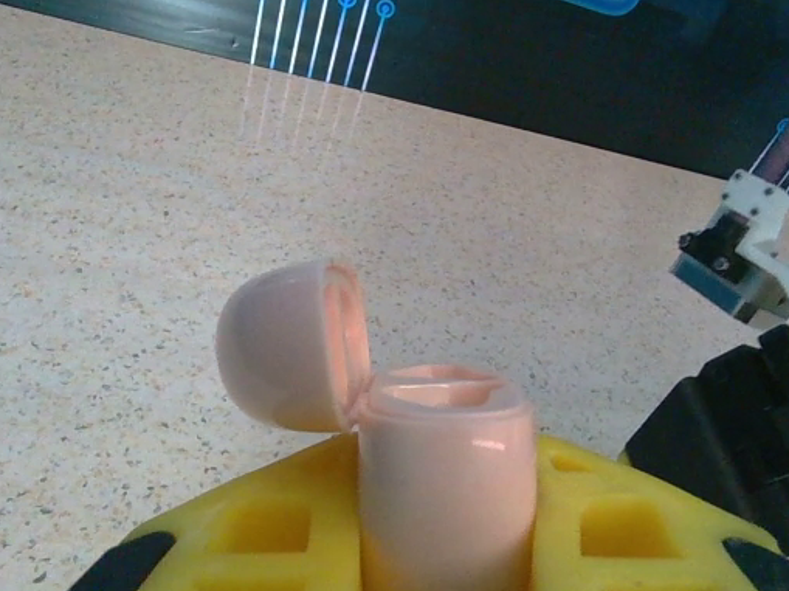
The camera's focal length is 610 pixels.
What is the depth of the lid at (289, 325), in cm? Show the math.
Actual size ≈ 1.8 cm
Edges: (284, 269), (300, 431)
Size in the image = √((300 - 284)² + (431 - 269)²) = 163 px
Depth = focal length × actual size / size in the image = 610 × 1.8 / 163 = 6.7 cm
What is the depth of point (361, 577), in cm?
6.3
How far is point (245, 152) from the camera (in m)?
0.47
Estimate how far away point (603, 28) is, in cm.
61.6
